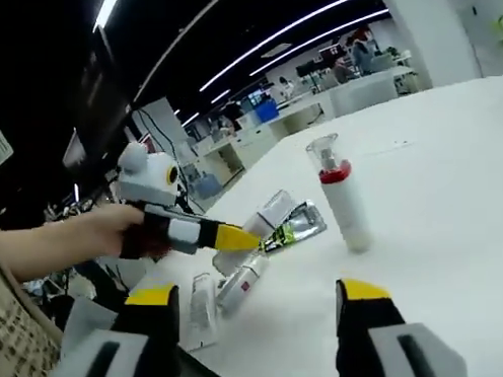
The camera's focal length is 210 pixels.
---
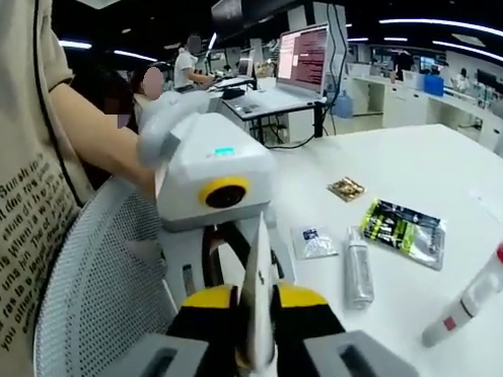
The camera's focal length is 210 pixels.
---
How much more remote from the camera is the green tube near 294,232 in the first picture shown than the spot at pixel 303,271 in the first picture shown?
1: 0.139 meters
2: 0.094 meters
2
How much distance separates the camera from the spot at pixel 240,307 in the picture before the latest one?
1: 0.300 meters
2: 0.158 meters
1
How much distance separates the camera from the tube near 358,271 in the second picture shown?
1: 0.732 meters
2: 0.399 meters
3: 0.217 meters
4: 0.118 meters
3
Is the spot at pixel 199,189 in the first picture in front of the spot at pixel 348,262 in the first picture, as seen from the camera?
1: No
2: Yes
1
